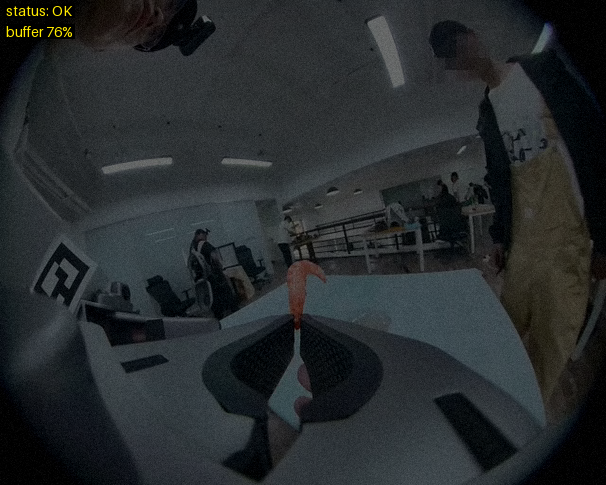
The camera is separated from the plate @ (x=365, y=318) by 0.46 metres.
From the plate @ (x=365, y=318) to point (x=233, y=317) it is 0.67 metres.
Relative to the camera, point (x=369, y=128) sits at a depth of 2.26 metres.
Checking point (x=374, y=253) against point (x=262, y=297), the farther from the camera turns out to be point (x=374, y=253).
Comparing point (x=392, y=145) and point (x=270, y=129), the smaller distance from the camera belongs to point (x=392, y=145).
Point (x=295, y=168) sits 3.66 metres from the camera.
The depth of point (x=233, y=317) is 0.70 metres.
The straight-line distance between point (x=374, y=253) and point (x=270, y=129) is 3.56 metres.
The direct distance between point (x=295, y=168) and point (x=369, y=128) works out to 2.08 metres.
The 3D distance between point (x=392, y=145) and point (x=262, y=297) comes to 3.24 metres.
